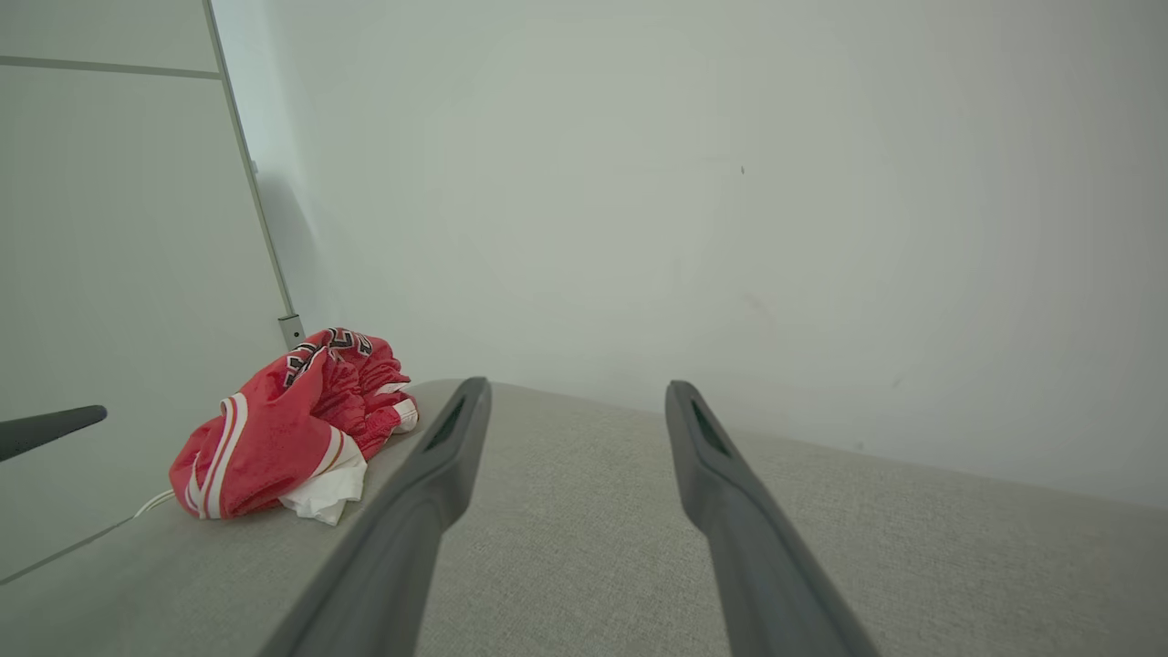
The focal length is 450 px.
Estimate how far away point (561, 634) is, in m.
0.226
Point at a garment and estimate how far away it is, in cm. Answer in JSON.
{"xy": [283, 429], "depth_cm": 34.2}
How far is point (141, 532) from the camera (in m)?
0.378
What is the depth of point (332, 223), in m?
1.037
